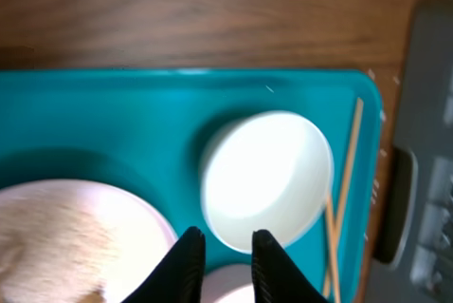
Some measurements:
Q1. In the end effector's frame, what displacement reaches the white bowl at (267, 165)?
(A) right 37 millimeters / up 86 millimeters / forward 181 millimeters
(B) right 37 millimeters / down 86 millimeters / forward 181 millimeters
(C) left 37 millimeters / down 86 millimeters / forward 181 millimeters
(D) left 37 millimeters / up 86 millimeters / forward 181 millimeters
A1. B

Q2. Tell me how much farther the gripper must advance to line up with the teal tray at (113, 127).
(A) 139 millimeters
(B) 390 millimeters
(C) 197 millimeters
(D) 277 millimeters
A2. A

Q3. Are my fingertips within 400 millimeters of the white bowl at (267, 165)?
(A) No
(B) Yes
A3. B

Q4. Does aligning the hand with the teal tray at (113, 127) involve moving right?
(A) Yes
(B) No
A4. B

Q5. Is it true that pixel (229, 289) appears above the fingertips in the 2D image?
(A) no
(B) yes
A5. A

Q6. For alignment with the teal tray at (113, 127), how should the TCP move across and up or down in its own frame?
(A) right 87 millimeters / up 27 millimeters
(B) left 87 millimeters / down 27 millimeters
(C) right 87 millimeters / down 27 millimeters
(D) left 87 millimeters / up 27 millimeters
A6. B

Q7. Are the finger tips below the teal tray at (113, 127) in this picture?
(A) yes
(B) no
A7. A

